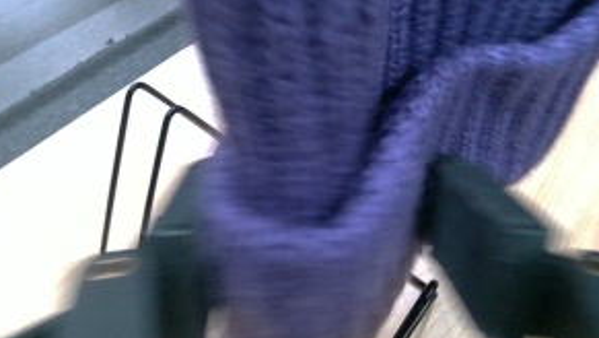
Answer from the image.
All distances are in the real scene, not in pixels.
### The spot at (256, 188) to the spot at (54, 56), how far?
around 1.567m

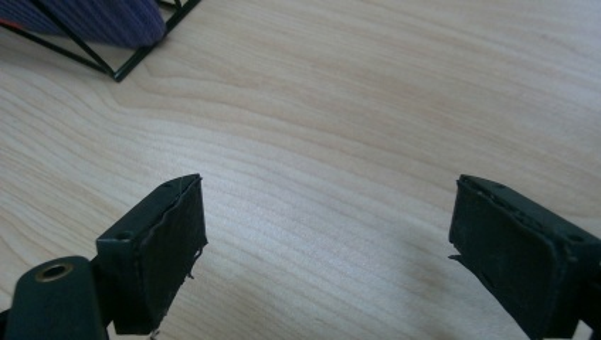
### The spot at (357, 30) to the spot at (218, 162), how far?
around 0.111m

